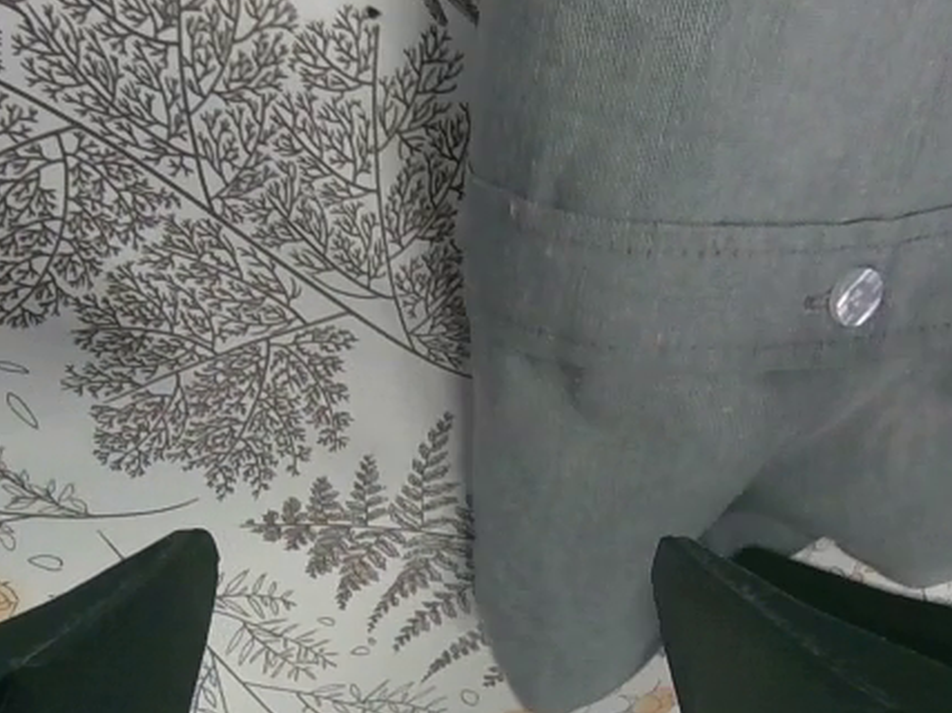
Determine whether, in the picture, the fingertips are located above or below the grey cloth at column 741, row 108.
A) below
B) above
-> A
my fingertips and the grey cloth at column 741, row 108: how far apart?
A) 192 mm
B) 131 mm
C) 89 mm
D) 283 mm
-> C
